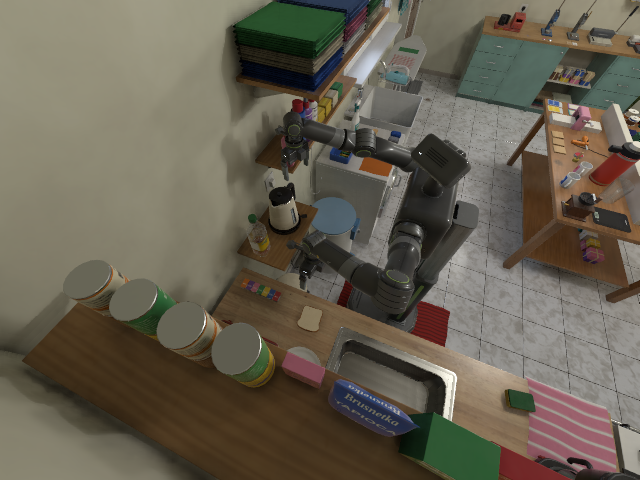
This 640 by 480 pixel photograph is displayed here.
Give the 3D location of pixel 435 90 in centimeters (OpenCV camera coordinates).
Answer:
(183.7, -237.8, 429.3)

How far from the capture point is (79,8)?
515 mm

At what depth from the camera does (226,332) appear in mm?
403

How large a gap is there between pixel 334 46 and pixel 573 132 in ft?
8.814

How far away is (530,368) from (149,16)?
9.313 ft

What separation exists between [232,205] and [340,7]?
2.827ft

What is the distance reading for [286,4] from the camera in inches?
38.14

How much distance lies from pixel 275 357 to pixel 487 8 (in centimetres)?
525.6

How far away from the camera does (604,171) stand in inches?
77.78

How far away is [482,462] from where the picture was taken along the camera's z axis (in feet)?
1.141

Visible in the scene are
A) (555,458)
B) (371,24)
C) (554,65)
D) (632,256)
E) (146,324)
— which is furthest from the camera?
(554,65)

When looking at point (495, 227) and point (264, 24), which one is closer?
point (264, 24)

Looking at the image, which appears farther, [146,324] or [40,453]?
[146,324]

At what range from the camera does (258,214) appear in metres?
1.503

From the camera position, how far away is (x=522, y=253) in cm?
228.1

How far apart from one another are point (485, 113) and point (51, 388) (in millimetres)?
4982

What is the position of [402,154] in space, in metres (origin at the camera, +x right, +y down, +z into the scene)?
(0.340, -0.352, 1.113)

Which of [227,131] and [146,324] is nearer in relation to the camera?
[146,324]

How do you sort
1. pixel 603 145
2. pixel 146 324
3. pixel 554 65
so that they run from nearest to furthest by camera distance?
pixel 146 324, pixel 603 145, pixel 554 65

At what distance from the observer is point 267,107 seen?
1.235 meters

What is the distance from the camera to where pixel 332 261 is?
76.9 centimetres

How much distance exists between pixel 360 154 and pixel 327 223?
0.942 m

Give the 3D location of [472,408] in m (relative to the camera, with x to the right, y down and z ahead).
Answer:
(0.620, 0.685, 1.098)
